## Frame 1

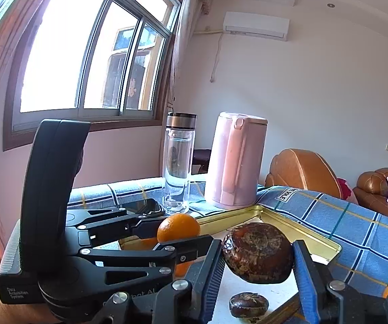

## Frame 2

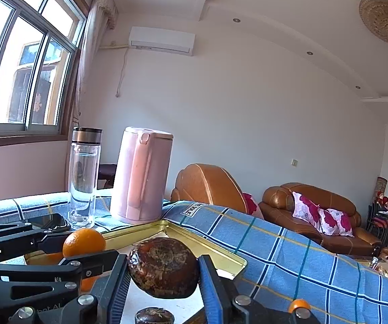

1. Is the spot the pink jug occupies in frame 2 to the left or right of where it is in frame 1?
Left.
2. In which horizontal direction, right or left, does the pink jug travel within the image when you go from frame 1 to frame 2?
Left.
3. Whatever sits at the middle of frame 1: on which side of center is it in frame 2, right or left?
Left.
